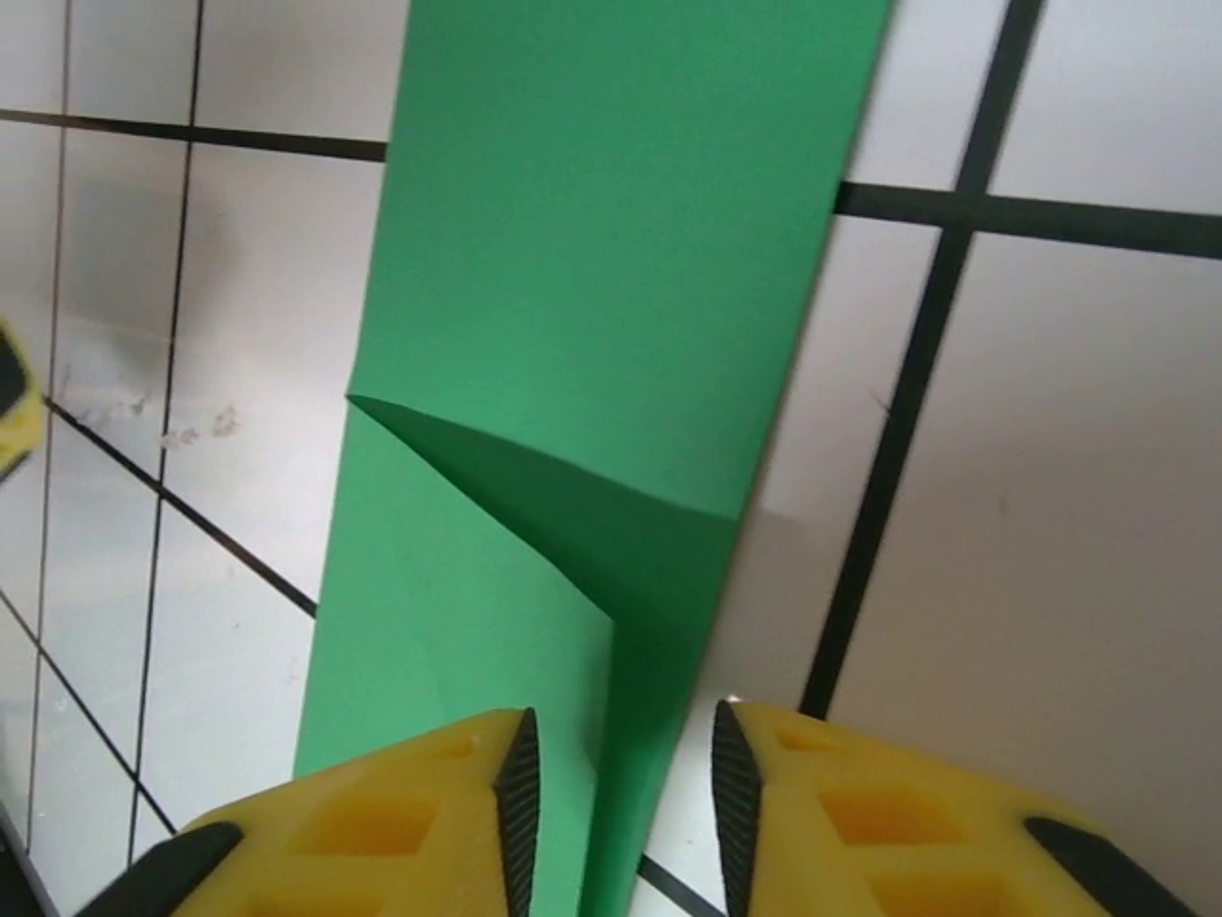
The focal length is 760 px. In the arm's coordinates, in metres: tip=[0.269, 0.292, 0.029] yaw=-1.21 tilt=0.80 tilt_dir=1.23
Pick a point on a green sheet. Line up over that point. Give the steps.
Green sheet: pixel (613, 172)
Going straight down, the gripper lands at: (707, 707)
Error right in the picture ≈ -0.012 m
Error up in the picture ≈ 0.078 m
Picture right, in the arm's axes = (cos(yaw), sin(yaw)) = (cos(-1.21), sin(-1.21)) = (0.353, -0.936)
Picture up, in the arm's axes = (-sin(yaw), cos(yaw)) = (0.936, 0.353)
Move = error right * picture right + error up * picture up = -0.012 * (0.353, -0.936) + 0.078 * (0.936, 0.353) = (0.069, 0.039) m
Target = tip + move = (0.269, 0.292) + (0.069, 0.039) = (0.338, 0.331) m
Distance to move = sqrt(0.069^2 + 0.039^2) = 0.079 m
Lined up before moving (within 0.02 m)? 0.079 >= 0.02, so no
